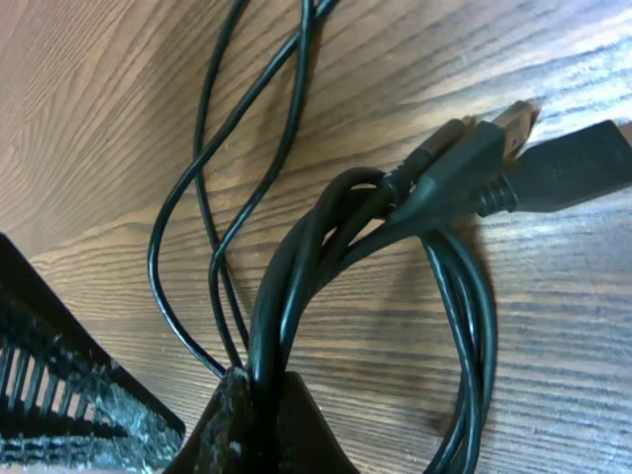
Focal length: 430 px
Question: Please tell me the depth of the spot at pixel x=306, y=240 as seen from the camera.
A: 10 centimetres B: 17 centimetres C: 30 centimetres D: 5 centimetres
Answer: A: 10 centimetres

Question: Please tell me the depth of the spot at pixel x=473, y=270 as seen from the camera.
A: 9 centimetres B: 14 centimetres
Answer: B: 14 centimetres

Question: Please tell me the depth of the spot at pixel x=386, y=418 as seen from the camera.
A: 17 centimetres B: 28 centimetres
Answer: A: 17 centimetres

Question: Please tell me the depth of the spot at pixel x=204, y=58 as seen from the camera.
A: 55 centimetres B: 21 centimetres C: 34 centimetres D: 88 centimetres
Answer: B: 21 centimetres

Question: Please tell me the depth of the spot at pixel x=217, y=303 as seen from the camera.
A: 34 centimetres B: 52 centimetres C: 80 centimetres D: 22 centimetres
Answer: D: 22 centimetres

Question: Please tell me the depth of the spot at pixel x=545, y=102 as seen from the camera.
A: 38 centimetres B: 12 centimetres C: 7 centimetres D: 22 centimetres
Answer: B: 12 centimetres

Question: What's the spatial distance between the spot at pixel x=545, y=102 and the spot at pixel x=217, y=303?
A: 4 centimetres B: 9 centimetres C: 32 centimetres D: 17 centimetres
Answer: D: 17 centimetres

Question: What's the distance to the spot at pixel x=477, y=348 from the camera position?
A: 14 centimetres B: 55 centimetres C: 28 centimetres
Answer: A: 14 centimetres

